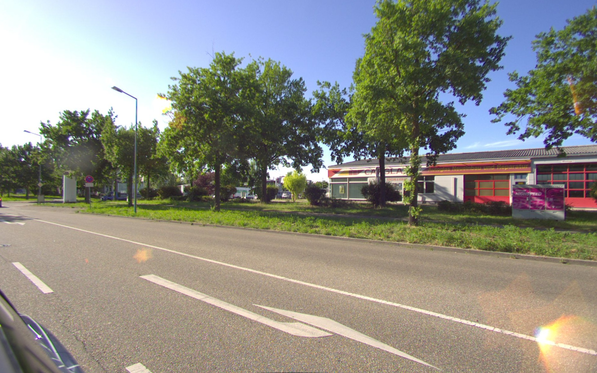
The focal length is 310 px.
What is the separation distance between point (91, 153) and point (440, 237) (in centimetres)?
3856

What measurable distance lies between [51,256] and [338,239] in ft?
27.2

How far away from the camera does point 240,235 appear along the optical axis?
1244cm

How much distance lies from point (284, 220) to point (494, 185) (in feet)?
69.9

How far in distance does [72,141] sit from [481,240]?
4073 centimetres

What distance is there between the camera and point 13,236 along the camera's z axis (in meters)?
11.1

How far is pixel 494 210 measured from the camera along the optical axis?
1768cm

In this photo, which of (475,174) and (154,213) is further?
(475,174)

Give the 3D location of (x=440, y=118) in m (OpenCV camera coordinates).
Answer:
(5.21, -2.31, 11.00)

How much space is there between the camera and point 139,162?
2737cm

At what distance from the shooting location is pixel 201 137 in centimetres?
1656

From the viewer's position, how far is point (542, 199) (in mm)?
14727

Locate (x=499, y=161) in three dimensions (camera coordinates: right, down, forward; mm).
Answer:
(17450, -2011, 26321)

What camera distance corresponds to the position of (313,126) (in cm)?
2815

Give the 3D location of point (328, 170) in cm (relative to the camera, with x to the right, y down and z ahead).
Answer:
(418, -169, 3724)

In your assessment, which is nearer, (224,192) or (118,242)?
(118,242)

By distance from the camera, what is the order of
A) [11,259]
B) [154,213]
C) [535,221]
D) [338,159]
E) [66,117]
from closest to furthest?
[11,259]
[535,221]
[154,213]
[338,159]
[66,117]

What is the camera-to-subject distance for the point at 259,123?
19.9 meters

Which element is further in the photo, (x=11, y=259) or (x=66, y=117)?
(x=66, y=117)

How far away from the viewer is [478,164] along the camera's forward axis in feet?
90.2

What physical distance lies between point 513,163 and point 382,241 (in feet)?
72.8

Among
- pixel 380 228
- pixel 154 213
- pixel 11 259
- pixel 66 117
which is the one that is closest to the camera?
pixel 11 259

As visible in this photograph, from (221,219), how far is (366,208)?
1103 cm
